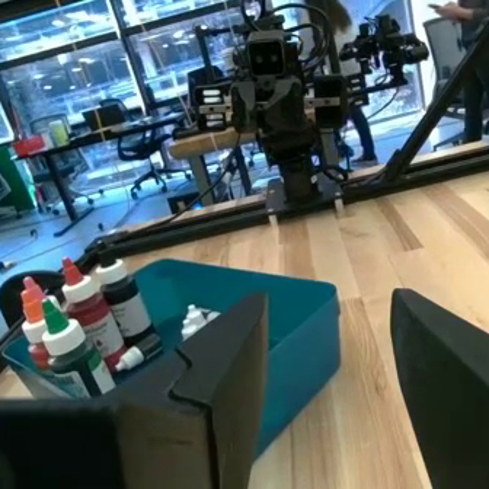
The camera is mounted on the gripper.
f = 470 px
Q1. Is the white cap seen at (61, 342) located on the left relative to the gripper in this image?
A1. yep

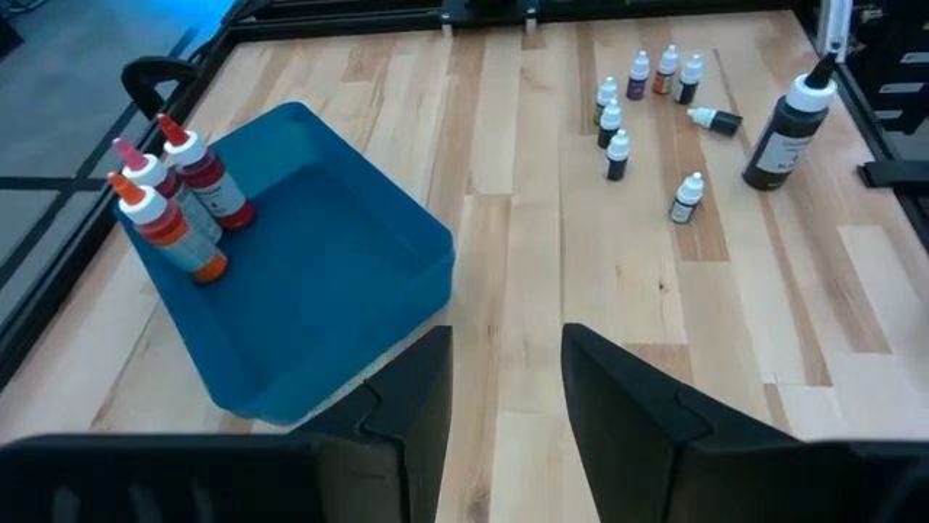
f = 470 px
Q2. Is the tray seen at (337, 278) located on the left relative to the gripper in this image?
A2. yep

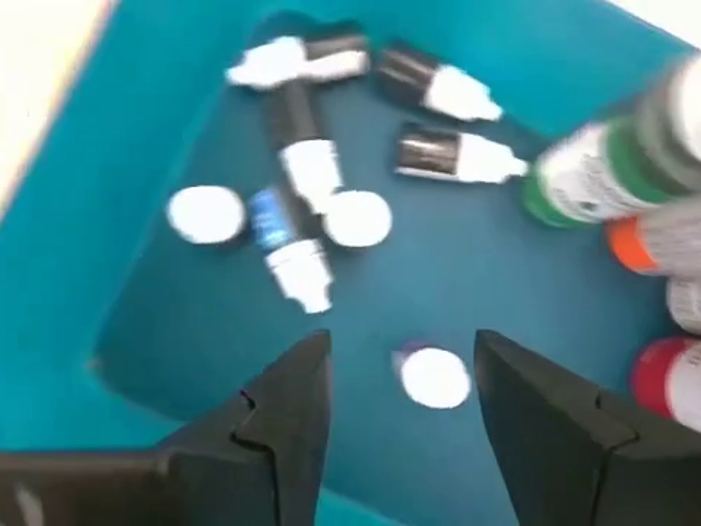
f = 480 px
Q3. Is the white cap seen at (205, 206) located on the left relative to the gripper in this image?
A3. yep

